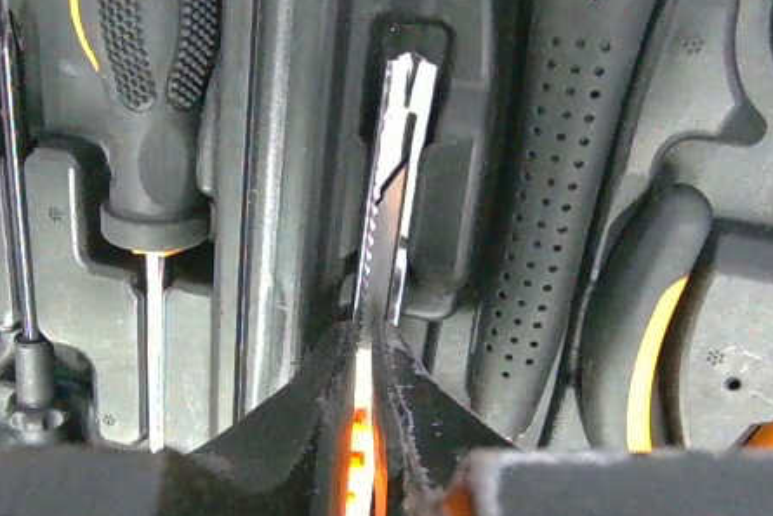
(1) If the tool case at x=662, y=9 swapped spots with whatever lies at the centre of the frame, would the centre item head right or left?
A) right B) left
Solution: A
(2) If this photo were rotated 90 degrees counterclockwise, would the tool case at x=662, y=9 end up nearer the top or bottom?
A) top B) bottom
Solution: A
